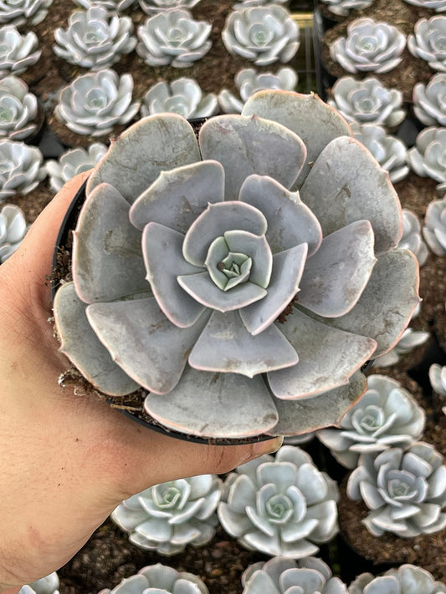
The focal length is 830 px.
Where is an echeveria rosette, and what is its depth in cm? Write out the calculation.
Position in the image: (238, 269)
Edges: (72, 359), (391, 186)
Apparent size = sqrt((391 - 72)**2 + (359 - 186)**2) = 363 px
Real size ~ 13.0 cm
Distance from the camera = focal length * real size / apparent size = 830 * 13.0 / 363 = 29.7 cm
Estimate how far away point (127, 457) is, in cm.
34.6
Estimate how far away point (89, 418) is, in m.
0.345
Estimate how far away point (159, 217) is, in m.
0.296
